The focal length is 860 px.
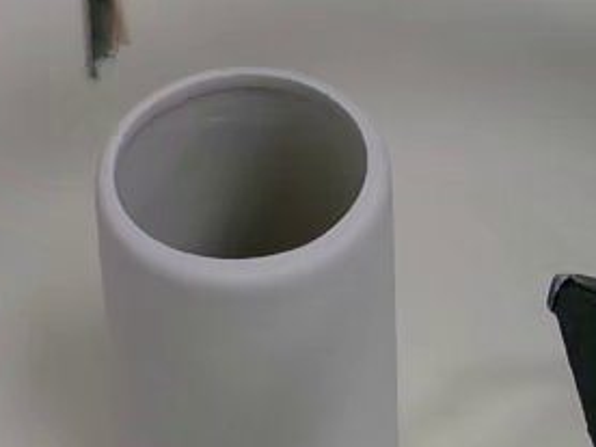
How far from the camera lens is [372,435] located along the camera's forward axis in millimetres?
222

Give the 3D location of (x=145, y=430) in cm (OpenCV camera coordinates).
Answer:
(-3.6, 4.9, 19.8)

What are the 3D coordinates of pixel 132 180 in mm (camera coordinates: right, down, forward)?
(-34, -9, 176)

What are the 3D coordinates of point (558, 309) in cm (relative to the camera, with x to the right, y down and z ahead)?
(3.1, 1.1, 10.8)

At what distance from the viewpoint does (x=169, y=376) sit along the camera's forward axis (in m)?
0.18

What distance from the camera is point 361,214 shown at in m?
0.16

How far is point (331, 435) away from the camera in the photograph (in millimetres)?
201

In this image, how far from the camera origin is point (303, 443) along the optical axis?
0.20 m

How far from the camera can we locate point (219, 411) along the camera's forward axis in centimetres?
18.1

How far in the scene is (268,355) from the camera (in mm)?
170

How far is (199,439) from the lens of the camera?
189 millimetres

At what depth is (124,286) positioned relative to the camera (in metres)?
0.16
